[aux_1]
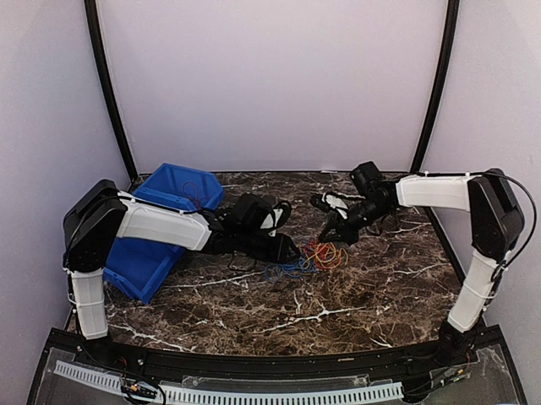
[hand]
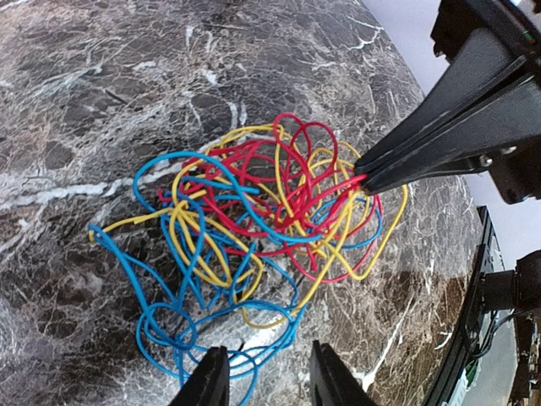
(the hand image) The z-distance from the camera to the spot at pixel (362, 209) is 24 cm.
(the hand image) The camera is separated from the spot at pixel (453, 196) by 38 cm.
